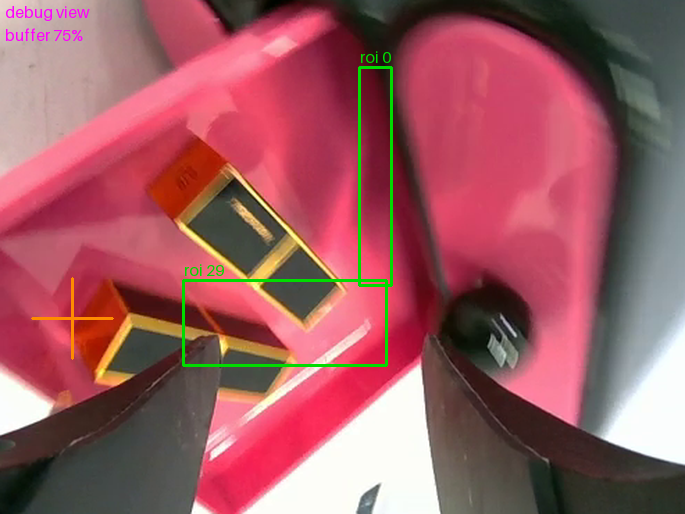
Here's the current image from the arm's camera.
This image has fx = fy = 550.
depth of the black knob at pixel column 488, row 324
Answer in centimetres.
15.6 cm.
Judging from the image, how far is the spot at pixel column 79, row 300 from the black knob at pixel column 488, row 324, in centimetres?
Looks like 11.9 cm.
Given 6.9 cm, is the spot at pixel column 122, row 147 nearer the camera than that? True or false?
false
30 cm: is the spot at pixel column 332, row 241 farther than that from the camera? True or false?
false
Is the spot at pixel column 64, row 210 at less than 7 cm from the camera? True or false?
false
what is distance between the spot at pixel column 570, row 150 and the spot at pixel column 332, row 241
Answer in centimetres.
About 11.9 cm.
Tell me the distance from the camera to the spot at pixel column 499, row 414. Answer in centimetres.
It's roughly 8.9 cm from the lens.
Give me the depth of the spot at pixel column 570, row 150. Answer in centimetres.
Close to 10.8 cm.
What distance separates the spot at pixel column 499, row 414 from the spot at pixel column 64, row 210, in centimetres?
Roughly 12.0 cm.
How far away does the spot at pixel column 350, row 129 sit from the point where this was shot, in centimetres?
18.2 cm, roughly.
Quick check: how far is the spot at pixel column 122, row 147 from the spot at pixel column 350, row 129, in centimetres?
~7.9 cm
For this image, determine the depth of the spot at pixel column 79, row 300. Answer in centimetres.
It's 15.8 cm away.
